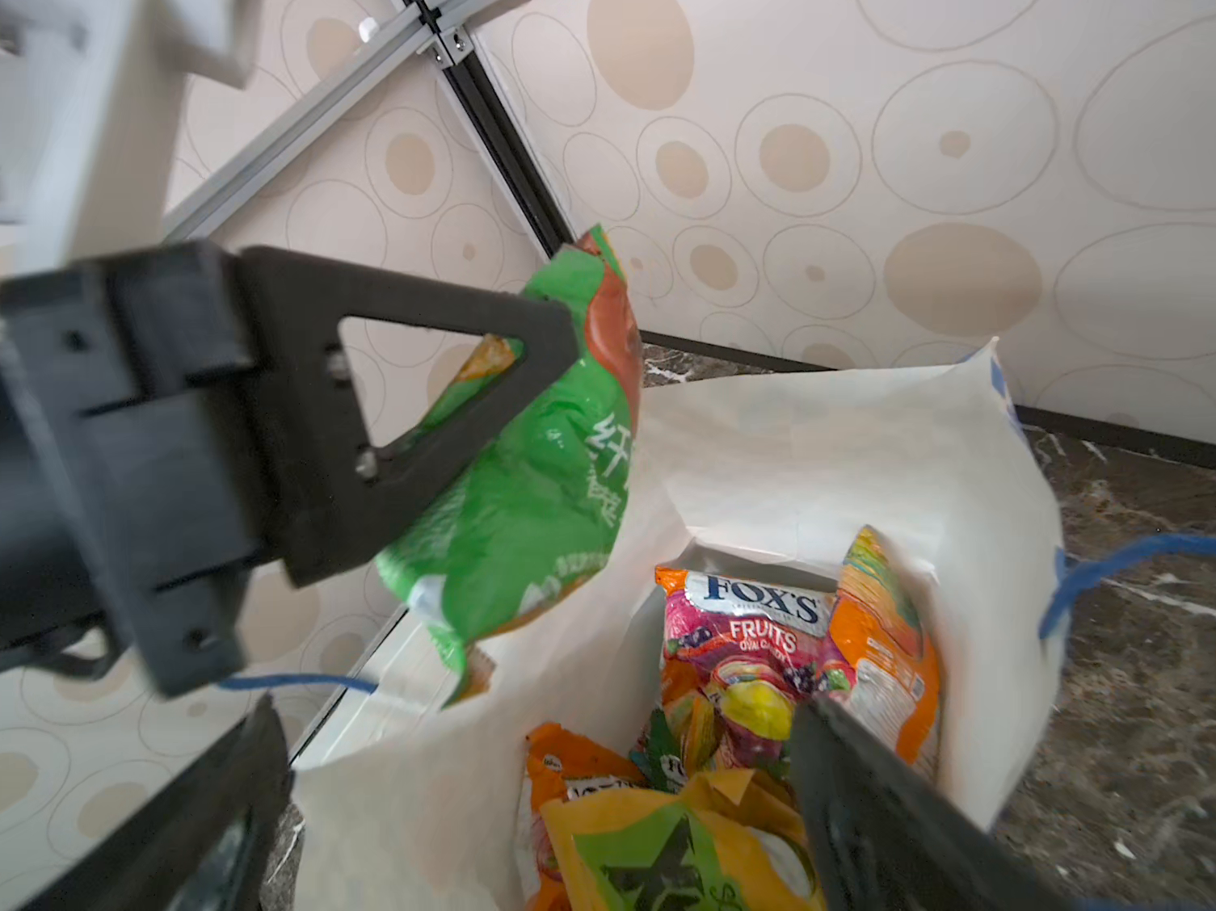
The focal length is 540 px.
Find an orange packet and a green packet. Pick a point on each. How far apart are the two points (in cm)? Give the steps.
Orange packet: at (881, 680), depth ≈ 28.9 cm
Green packet: at (515, 535), depth ≈ 13.1 cm
Difference across the image ≈ 21.3 cm
Depth difference = 28.9 − 13.1 = 15.8 cm
Straight-line distance = √(difference across the image² + depth difference²) = √(21.3² + 15.8²) = 26.5 cm
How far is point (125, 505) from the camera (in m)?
0.08
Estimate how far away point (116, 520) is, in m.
0.08
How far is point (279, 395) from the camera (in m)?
0.11
